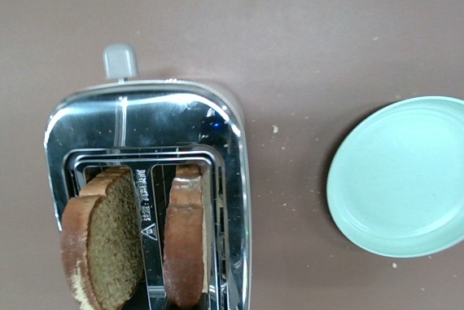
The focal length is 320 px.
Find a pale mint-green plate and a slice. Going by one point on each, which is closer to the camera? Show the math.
Pale mint-green plate: at (399, 188), depth ≈ 39.0 cm
Slice: at (186, 236), depth ≈ 13.2 cm
Depths: 13.2 < 39.0
Closer to the camera: slice
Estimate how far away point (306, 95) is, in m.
0.371
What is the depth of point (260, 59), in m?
0.363
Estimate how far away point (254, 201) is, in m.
0.422
